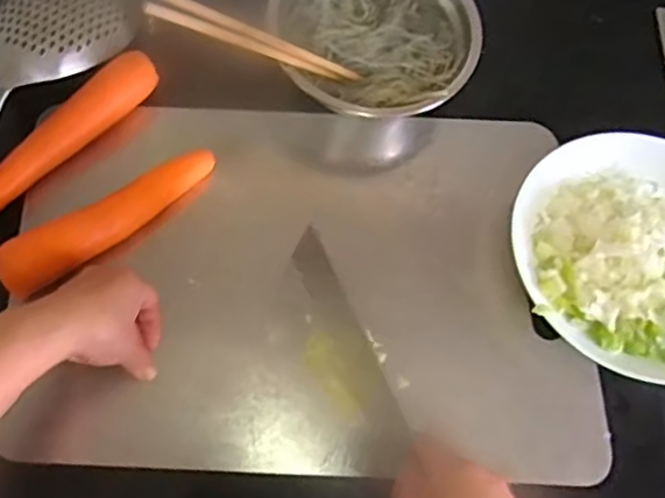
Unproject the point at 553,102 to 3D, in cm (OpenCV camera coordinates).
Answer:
(19.7, -13.5, 67.4)

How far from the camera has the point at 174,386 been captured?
0.507m

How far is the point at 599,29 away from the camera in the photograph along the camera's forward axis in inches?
26.65

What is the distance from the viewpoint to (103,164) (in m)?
0.548

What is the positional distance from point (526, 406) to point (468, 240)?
0.434 ft

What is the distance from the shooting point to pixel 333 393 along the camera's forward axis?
0.531m

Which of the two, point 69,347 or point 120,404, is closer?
point 69,347

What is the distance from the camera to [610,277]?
55.6cm

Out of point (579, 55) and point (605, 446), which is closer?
point (605, 446)

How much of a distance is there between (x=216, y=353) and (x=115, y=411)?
8.7cm

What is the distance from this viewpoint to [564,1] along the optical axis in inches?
26.91

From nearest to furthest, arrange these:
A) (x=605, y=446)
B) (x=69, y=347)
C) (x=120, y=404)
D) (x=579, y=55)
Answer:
(x=69, y=347)
(x=120, y=404)
(x=605, y=446)
(x=579, y=55)

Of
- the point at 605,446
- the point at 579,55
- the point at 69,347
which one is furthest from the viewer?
the point at 579,55

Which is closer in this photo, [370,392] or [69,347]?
[69,347]

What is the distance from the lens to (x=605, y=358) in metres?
0.554

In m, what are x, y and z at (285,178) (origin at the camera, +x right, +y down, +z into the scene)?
(-0.041, -0.060, 0.582)

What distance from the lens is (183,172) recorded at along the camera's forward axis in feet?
1.763

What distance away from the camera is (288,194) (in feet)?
1.894

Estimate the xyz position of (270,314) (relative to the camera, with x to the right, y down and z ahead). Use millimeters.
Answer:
(-50, 51, 542)

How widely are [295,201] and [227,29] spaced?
150 millimetres

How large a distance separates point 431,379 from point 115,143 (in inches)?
12.31

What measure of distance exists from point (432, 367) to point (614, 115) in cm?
29.6

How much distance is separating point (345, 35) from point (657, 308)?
0.314 metres
